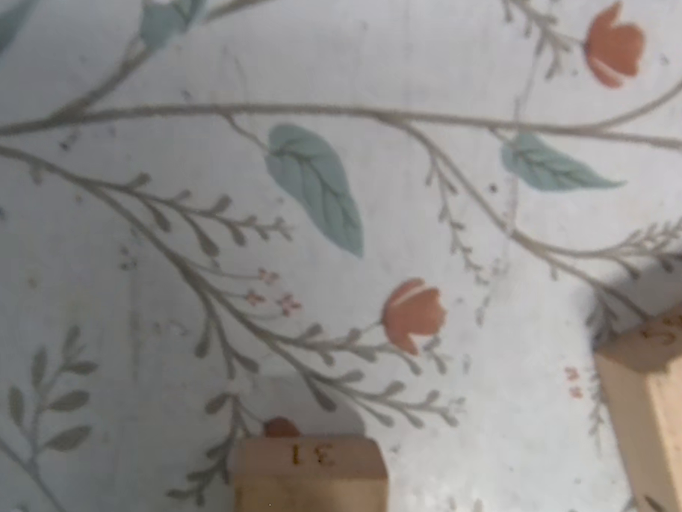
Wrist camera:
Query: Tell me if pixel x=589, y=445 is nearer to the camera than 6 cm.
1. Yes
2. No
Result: 2. No
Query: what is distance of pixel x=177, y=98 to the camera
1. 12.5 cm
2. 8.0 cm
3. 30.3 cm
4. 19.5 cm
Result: 2. 8.0 cm
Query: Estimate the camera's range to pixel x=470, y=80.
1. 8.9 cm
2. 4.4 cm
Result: 1. 8.9 cm
